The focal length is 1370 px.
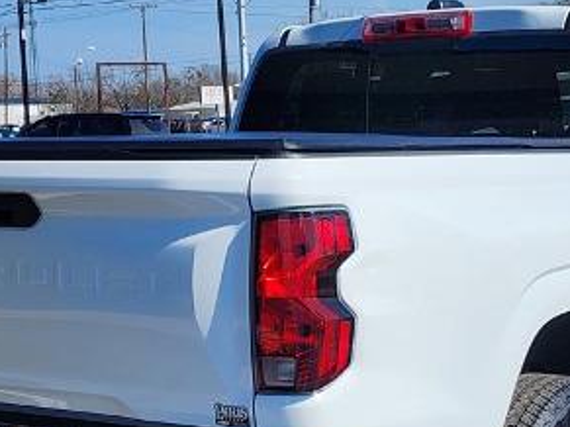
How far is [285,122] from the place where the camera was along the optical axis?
549cm

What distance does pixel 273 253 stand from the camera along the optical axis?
3.20m

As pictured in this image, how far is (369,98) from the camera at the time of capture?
5.26 metres

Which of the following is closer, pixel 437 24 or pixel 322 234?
pixel 322 234

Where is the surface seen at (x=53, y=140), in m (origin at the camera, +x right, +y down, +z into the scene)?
(-0.61, -0.20, 3.73)

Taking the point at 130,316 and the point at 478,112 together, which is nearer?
the point at 130,316

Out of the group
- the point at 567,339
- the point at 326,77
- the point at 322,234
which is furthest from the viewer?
the point at 326,77

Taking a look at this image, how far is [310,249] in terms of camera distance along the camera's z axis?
319 cm

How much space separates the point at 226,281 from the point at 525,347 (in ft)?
3.07

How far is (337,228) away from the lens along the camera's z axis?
10.6ft

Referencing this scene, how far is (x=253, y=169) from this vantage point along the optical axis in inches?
127

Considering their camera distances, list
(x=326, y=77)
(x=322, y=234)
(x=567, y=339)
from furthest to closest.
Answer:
(x=326, y=77), (x=567, y=339), (x=322, y=234)

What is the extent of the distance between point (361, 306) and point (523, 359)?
707 mm

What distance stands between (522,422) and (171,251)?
1104 mm

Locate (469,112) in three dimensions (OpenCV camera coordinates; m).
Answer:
(0.68, -0.37, 5.05)

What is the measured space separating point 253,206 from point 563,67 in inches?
77.5

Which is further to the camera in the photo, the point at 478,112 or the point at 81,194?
the point at 478,112

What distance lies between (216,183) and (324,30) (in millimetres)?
2249

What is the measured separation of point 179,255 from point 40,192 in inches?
18.1

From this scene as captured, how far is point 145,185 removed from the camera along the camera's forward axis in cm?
334

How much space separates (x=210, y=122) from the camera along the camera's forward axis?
59.5 metres

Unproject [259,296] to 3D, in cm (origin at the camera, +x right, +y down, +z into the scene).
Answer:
(-6, 19, 321)

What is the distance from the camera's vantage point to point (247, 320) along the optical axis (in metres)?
3.22
